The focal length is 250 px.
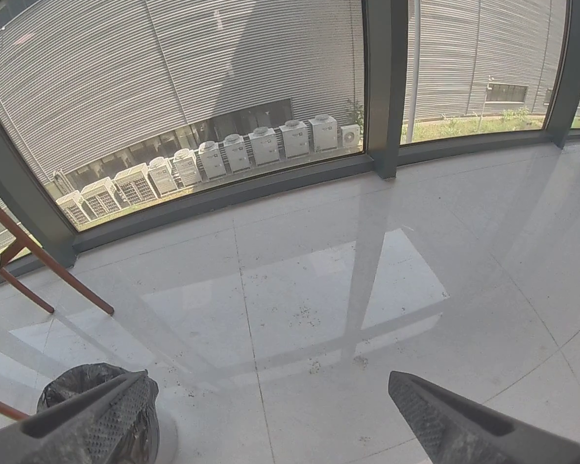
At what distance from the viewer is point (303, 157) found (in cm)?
107.9

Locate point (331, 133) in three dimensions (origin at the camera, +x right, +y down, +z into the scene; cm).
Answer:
(17.8, -41.5, 103.3)

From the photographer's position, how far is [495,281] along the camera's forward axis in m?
0.632

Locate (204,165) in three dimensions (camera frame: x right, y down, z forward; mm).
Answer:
(-347, -277, 987)

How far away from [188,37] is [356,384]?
3.594 feet

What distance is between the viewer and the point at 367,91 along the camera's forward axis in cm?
91.7

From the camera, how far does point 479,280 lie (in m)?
0.648

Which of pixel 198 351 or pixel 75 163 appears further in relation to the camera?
pixel 75 163

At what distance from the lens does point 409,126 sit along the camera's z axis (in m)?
1.072

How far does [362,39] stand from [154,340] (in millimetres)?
1232

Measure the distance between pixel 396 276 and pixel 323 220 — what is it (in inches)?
13.20

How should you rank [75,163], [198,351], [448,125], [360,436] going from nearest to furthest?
[360,436] → [198,351] → [75,163] → [448,125]

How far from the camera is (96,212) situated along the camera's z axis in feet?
3.176

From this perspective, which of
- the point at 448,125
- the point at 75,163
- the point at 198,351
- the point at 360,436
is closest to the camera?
the point at 360,436

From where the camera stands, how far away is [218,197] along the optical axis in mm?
1022

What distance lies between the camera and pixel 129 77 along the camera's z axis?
687 millimetres

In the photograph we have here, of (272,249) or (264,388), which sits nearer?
(264,388)

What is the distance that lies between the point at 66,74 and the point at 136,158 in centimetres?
41.3

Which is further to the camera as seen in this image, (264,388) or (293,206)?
(293,206)

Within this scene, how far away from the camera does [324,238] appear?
2.807ft

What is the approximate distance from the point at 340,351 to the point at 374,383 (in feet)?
0.368

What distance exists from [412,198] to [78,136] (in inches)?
51.67

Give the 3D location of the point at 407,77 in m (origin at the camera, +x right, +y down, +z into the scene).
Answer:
(0.491, -0.642, 0.921)
